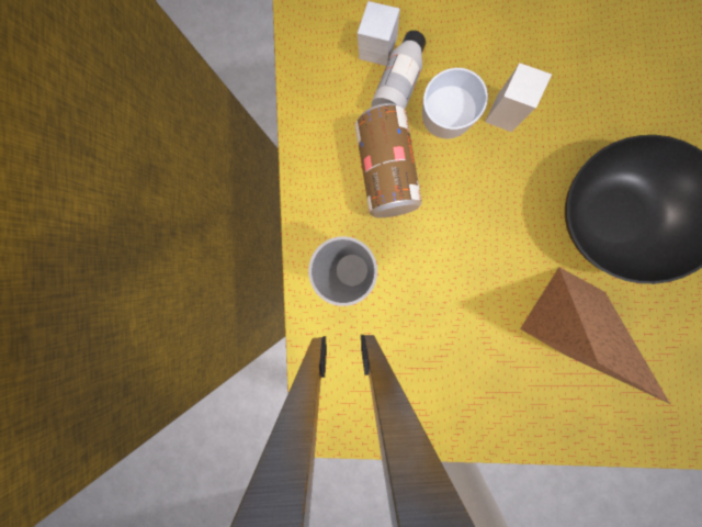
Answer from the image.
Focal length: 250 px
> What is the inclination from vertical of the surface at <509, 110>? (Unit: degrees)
0
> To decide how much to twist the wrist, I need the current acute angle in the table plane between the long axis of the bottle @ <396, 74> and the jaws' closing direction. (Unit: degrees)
65
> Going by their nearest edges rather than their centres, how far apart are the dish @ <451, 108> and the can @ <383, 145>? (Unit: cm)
2.5
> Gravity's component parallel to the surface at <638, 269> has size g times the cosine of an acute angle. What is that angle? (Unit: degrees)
44
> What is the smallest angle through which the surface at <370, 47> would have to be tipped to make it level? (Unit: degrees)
90
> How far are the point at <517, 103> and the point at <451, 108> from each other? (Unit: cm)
7.9
